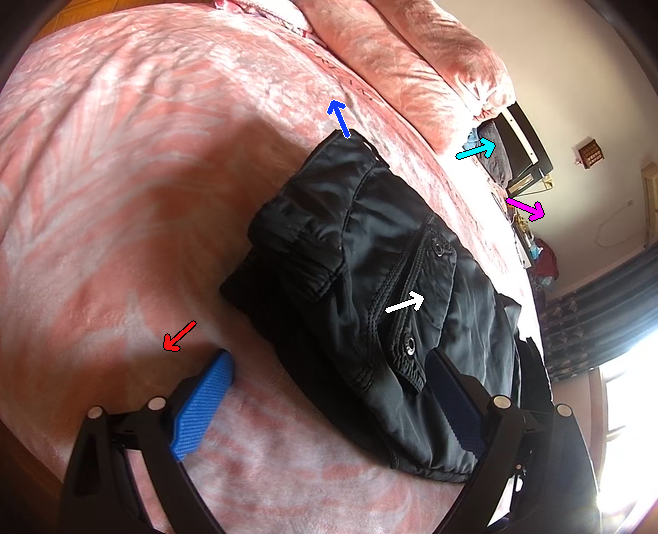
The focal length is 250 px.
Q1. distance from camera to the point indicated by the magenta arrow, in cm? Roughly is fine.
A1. Its depth is about 165 centimetres.

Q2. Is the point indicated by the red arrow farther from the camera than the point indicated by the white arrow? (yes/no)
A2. no

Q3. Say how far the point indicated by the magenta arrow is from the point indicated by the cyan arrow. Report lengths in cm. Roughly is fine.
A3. My estimate is 99 centimetres.

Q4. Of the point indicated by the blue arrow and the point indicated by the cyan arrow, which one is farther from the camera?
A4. The point indicated by the cyan arrow, by depth.

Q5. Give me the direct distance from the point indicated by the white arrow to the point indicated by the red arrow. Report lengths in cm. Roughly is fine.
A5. Roughly 14 centimetres.

